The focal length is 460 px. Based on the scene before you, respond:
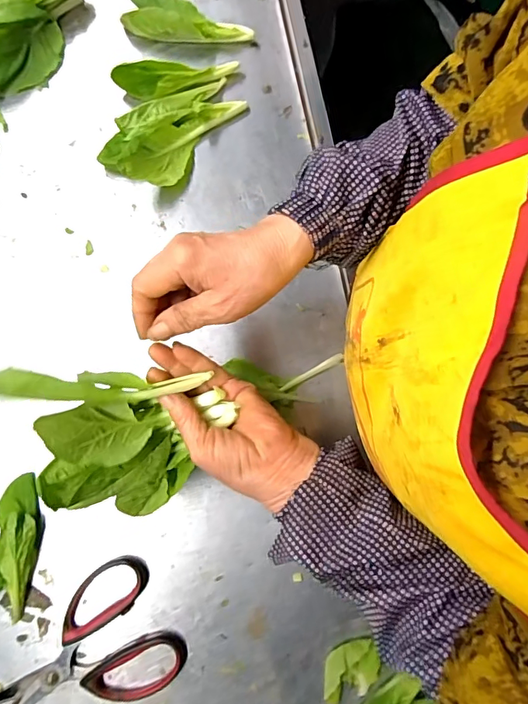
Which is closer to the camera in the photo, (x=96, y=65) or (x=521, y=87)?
(x=521, y=87)

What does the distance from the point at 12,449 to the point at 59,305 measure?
0.153 meters

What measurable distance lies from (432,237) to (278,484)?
8.19 inches

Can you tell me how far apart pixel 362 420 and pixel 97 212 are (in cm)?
37.2

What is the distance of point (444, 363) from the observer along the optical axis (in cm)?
21.7

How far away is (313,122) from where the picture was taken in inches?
20.16

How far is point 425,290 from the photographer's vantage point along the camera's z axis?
24.4 cm

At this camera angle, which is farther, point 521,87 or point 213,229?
point 213,229

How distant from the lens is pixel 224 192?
20.12 inches

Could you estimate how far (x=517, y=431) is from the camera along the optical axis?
19.1 centimetres

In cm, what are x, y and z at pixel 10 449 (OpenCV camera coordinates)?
(-25.6, 9.7, 47.1)

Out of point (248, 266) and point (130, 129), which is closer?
point (248, 266)

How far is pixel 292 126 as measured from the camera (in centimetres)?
52.4

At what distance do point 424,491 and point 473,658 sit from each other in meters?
0.121

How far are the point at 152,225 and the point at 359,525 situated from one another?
37.2 centimetres

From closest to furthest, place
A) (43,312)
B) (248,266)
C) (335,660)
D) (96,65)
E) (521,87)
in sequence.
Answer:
(521,87)
(248,266)
(335,660)
(43,312)
(96,65)

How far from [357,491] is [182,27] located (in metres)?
0.535

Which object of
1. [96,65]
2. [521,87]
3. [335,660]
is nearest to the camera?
[521,87]

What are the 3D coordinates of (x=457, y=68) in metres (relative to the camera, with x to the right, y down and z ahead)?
(0.137, -0.200, 0.309)

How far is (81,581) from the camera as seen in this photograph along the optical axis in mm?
453

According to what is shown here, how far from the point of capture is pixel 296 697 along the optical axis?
441mm

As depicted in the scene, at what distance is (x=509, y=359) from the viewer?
7.39 inches

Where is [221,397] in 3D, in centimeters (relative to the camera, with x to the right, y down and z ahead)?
(-3.4, 3.6, 37.2)
